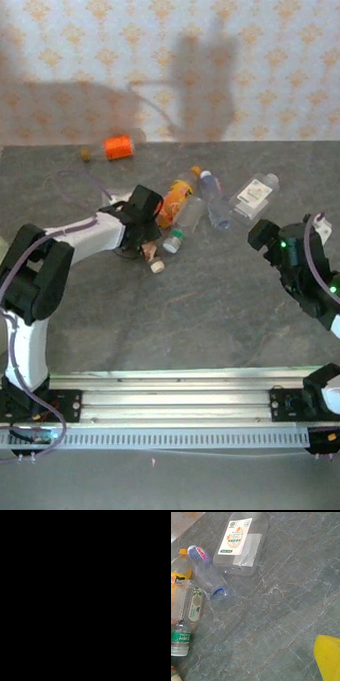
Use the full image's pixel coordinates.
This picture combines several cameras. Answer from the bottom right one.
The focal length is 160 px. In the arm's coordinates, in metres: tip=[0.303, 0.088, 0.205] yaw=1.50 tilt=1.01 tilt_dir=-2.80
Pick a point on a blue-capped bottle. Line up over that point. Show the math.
Blue-capped bottle: at (206, 574)
Going straight down, the gripper lands at: (303, 649)
Offset right in the picture ≈ -0.160 m
Offset up in the picture ≈ 0.152 m
Picture right, in the arm's axes = (cos(yaw), sin(yaw)) = (cos(1.50), sin(1.50)) = (0.071, 0.997)
Picture up, in the arm's axes = (-sin(yaw), cos(yaw)) = (-0.997, 0.071)
Move = offset right × picture right + offset up × picture up = -0.160 × (0.071, 0.997) + 0.152 × (-0.997, 0.071) = (-0.163, -0.149) m
Target = tip + move = (0.303, 0.088) + (-0.163, -0.149) = (0.140, -0.061) m
Distance to move = √((-0.163)² + (-0.149)²) = 0.221 m
Lined up already (within 0.02 m)? 0.221 ≥ 0.02, so no
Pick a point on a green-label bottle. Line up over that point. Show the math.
Green-label bottle: at (180, 637)
Going straight down, the gripper lands at: (303, 649)
Offset right in the picture ≈ -0.230 m
Offset up in the picture ≈ 0.029 m
Picture right, in the arm's axes = (cos(yaw), sin(yaw)) = (cos(1.50), sin(1.50)) = (0.071, 0.997)
Picture up, in the arm's axes = (-sin(yaw), cos(yaw)) = (-0.997, 0.071)
Move = offset right × picture right + offset up × picture up = -0.230 × (0.071, 0.997) + 0.029 × (-0.997, 0.071) = (-0.045, -0.227) m
Target = tip + move = (0.303, 0.088) + (-0.045, -0.227) = (0.258, -0.139) m
Distance to move = √((-0.045)² + (-0.227)²) = 0.231 m
Lined up already (within 0.02 m)? 0.231 ≥ 0.02, so no
